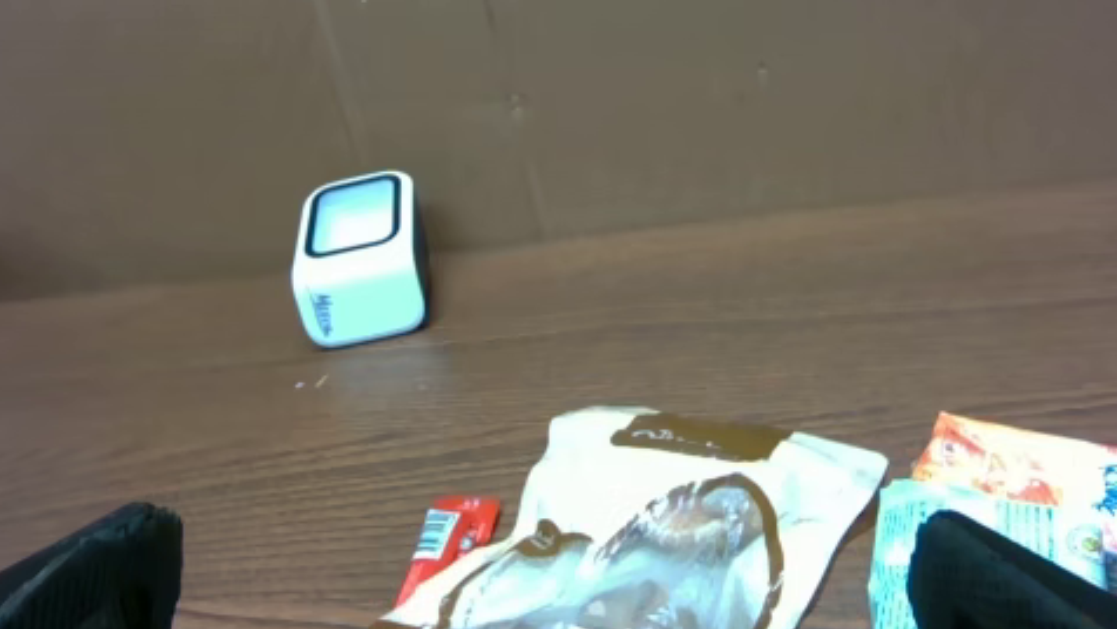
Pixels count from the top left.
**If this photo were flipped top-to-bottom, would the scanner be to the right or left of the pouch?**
left

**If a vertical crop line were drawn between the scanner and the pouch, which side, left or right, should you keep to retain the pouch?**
right

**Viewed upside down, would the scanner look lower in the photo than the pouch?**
yes

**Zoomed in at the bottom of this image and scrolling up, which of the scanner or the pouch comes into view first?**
the pouch

